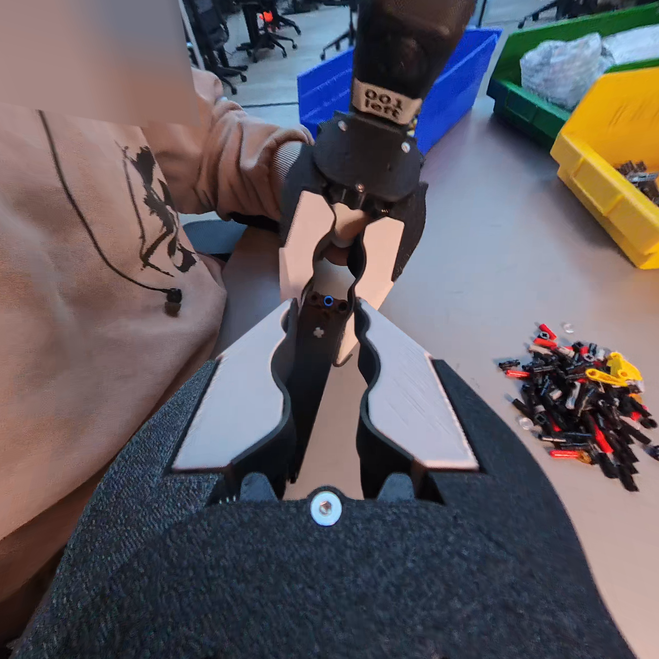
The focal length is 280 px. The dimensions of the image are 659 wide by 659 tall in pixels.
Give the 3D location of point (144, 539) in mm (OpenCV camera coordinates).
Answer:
(-34, 38, 51)

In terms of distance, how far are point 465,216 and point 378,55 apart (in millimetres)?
271

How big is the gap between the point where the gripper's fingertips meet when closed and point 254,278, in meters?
0.201

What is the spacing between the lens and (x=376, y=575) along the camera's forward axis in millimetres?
43

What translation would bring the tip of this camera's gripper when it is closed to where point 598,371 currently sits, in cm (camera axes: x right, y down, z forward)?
(20.3, 4.6, 5.6)

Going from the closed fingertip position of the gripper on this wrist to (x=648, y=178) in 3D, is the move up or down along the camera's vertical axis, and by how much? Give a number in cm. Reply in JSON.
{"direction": "up", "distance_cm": 14.1}

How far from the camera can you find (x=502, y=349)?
0.800 ft

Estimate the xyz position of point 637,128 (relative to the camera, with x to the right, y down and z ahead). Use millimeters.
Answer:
(374, -245, 336)

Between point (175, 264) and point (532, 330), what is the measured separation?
337mm

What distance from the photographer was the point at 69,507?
0.176 metres

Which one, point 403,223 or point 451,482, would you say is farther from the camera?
point 403,223

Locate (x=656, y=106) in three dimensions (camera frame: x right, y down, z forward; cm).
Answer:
(37.8, -25.8, 32.0)

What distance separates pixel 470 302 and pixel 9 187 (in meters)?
0.347

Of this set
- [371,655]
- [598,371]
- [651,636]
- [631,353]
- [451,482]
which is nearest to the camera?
[371,655]

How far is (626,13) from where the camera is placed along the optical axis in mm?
438

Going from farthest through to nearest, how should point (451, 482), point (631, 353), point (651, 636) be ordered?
1. point (631, 353)
2. point (651, 636)
3. point (451, 482)

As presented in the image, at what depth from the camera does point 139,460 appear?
0.064 meters

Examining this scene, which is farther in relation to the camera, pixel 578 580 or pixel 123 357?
pixel 123 357

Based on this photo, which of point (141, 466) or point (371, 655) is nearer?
point (371, 655)

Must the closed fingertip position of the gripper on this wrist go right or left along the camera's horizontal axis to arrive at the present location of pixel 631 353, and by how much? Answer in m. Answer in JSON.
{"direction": "right", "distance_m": 0.251}

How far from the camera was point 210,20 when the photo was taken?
2.597 m

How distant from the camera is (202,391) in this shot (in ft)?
0.267

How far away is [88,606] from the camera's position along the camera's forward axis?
0.138ft

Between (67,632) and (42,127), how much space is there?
0.851 ft

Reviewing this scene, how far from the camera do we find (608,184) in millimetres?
284

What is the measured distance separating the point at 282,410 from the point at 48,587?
25.0cm

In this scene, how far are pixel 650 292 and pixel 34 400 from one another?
485 mm
